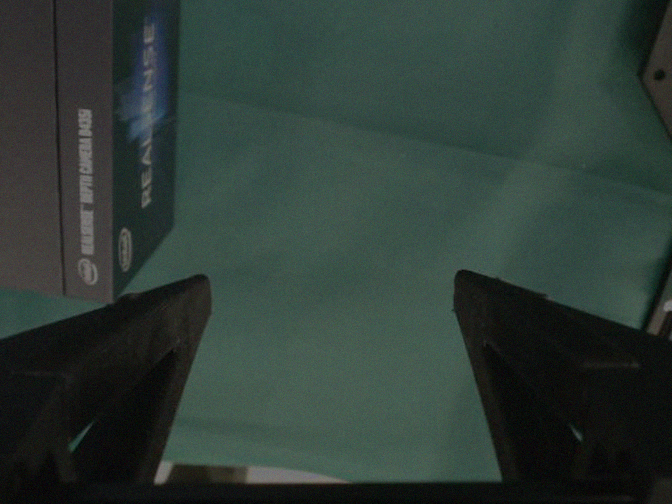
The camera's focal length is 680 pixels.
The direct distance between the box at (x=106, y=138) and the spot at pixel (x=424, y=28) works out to 16.0 centimetres.
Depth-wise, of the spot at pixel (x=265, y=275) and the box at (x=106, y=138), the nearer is the box at (x=106, y=138).
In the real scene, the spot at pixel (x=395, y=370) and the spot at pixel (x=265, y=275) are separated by 9.5 centimetres, point to point.
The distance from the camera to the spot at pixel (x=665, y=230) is 35.7 centimetres.
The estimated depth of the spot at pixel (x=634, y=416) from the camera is 8.0 centimetres.
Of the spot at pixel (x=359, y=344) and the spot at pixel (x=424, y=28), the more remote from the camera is the spot at pixel (x=359, y=344).
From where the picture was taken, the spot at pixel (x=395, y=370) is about 40.3 centimetres away.
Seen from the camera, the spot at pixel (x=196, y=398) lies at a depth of 42.2 centimetres.
